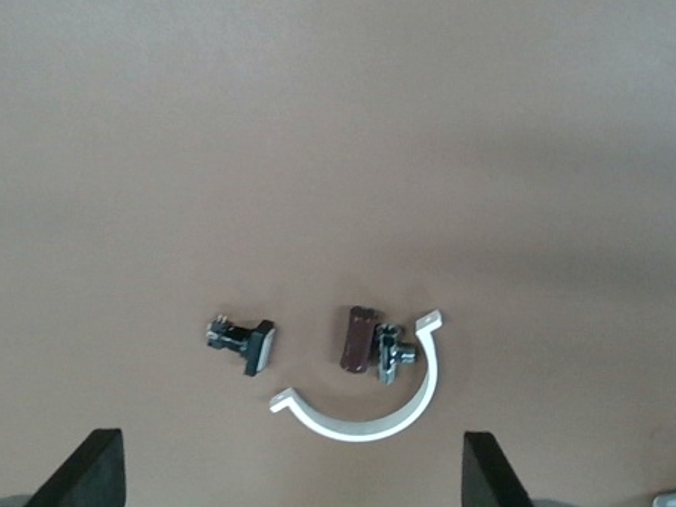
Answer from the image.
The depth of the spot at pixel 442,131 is 0.524 metres.
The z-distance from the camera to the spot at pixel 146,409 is 0.627 metres.
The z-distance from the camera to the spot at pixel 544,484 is 0.633 metres.
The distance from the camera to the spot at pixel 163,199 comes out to 0.554 metres.
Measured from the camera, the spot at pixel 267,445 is 0.634 metres away.
